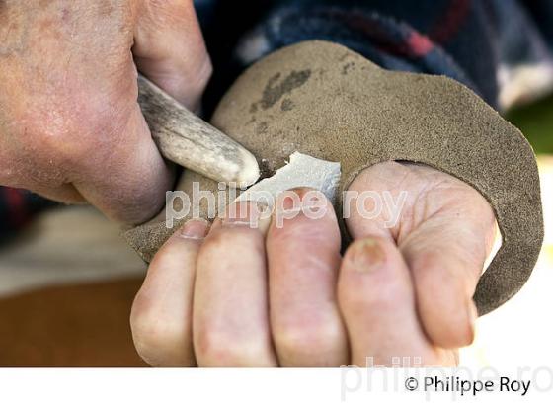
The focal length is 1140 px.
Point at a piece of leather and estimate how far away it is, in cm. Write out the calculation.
Position in the image: (376, 133)
Opposite edges: (225, 95), (539, 190)
Apparent size = sqrt((539 - 225)**2 + (190 - 95)**2) = 328 px
Actual size ~ 9.5 cm
Depth = focal length * actual size / apparent size = 1140 * 9.5 / 328 = 33.0 cm
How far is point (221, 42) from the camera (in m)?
0.459
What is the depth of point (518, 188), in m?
0.318
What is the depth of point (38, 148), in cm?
31.9
